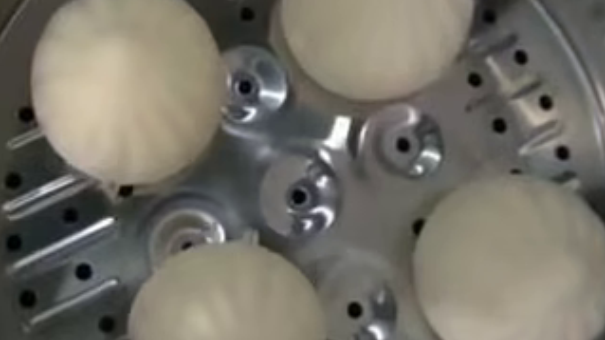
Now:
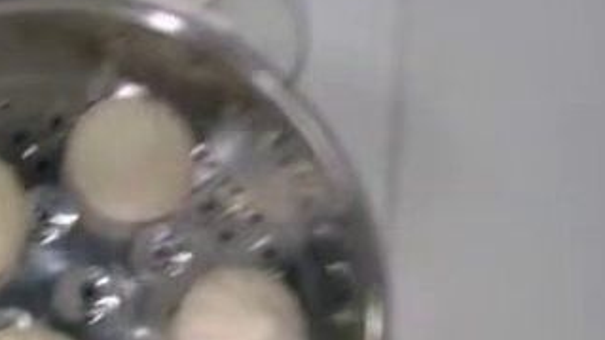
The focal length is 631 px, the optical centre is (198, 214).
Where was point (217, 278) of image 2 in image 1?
[484, 189]
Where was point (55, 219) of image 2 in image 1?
[260, 92]
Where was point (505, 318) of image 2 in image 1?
out of view
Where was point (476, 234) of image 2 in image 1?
out of view
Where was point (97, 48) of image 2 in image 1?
out of view
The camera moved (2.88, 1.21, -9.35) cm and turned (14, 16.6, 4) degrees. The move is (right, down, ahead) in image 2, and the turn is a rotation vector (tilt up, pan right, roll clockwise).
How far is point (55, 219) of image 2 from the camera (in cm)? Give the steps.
Match in image 1: (260, 92)
Lens distortion: small
Without the rotation = (260, 92) rotated by (-14, -16.6, -4) degrees = (72, 250)
Shift in y = 250 - 219 = 31 px
Pixels from centre = 250 - 214 = 36 px
Depth = (focal length · move down - pixels from centre · move ahead) / shift = (631 · 1.21 - 36 · (-9.35)) / 31 = (763.51 - (-336.6)) / 31 = 1100.11 / 31 = 35.5 cm
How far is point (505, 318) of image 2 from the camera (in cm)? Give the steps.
Match in image 1: out of view, so can't triangulate
Estimated depth ≈ 61.4 cm
